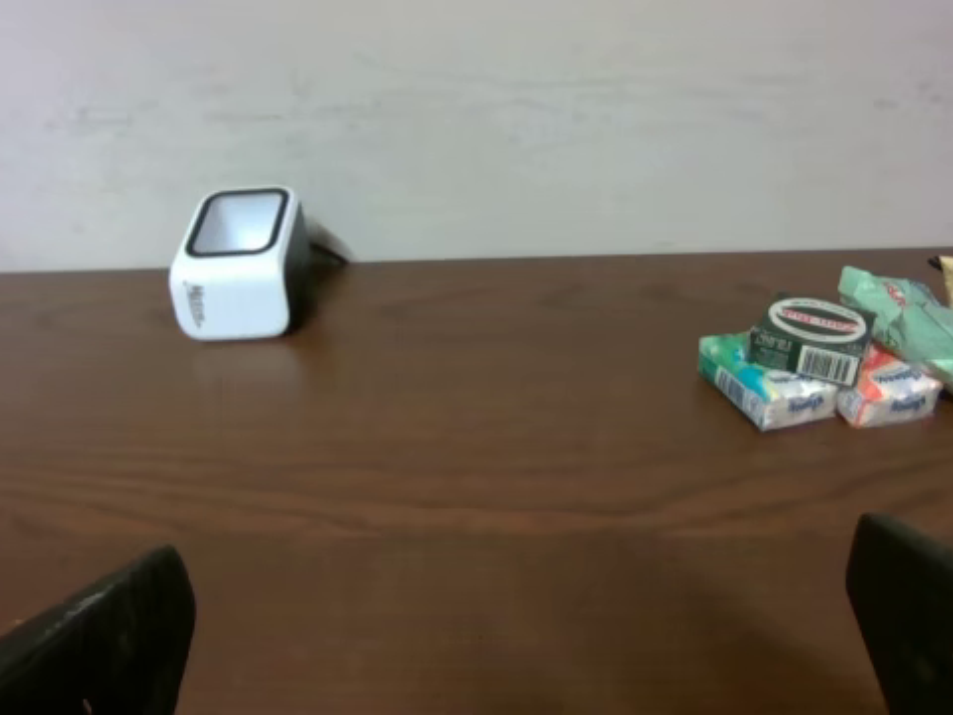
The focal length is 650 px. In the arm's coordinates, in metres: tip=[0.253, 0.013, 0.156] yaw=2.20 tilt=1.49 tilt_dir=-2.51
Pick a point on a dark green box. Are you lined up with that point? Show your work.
Dark green box: pixel (811, 336)
Spot straight below the gripper: below the image
Error right in the image ≈ 0.174 m
Error up in the image ≈ 0.266 m
Image right, in the arm's axes = (cos(yaw), sin(yaw)) = (cos(2.20), sin(2.20)) = (-0.589, 0.808)
Image up, in the arm's axes = (-sin(yaw), cos(yaw)) = (-0.808, -0.589)
Move = error right * image right + error up * image up = 0.174 * (-0.589, 0.808) + 0.266 * (-0.808, -0.589) = (-0.317, -0.016) m
New position = tip + move = (0.253, 0.013) + (-0.317, -0.016) = (-0.064, -0.003) m
Length of the move = sqrt((-0.317)^2 + (-0.016)^2) = 0.317 m
Lined up (within 0.02 m)? 0.317 >= 0.02, so no
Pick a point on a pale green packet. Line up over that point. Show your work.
Pale green packet: pixel (920, 328)
Spot straight below the gripper: below the image
Error right in the image ≈ 0.253 m
Error up in the image ≈ 0.288 m
Image right, in the arm's axes = (cos(yaw), sin(yaw)) = (cos(2.20), sin(2.20)) = (-0.589, 0.808)
Image up, in the arm's axes = (-sin(yaw), cos(yaw)) = (-0.808, -0.589)
Move = error right * image right + error up * image up = 0.253 * (-0.589, 0.808) + 0.288 * (-0.808, -0.589) = (-0.382, 0.035) m
New position = tip + move = (0.253, 0.013) + (-0.382, 0.035) = (-0.129, 0.048) m
Length of the move = sqrt((-0.382)^2 + 0.035^2) = 0.384 m
Already lined up (within 0.02 m)? 0.384 >= 0.02, so no
